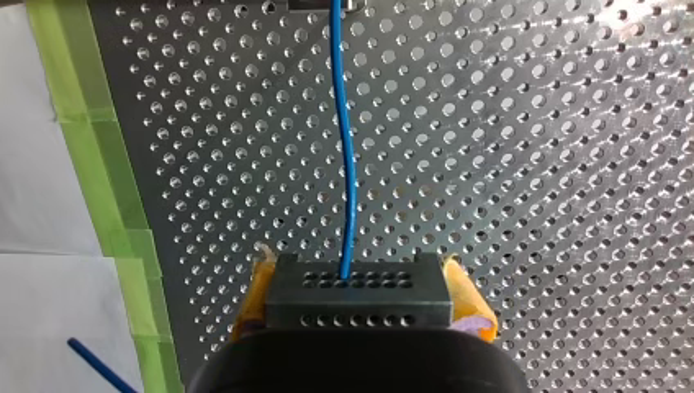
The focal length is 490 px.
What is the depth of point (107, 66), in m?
0.37
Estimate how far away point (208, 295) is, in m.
0.44
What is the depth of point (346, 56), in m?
0.35
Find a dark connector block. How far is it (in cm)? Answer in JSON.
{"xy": [360, 302], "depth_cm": 10.3}
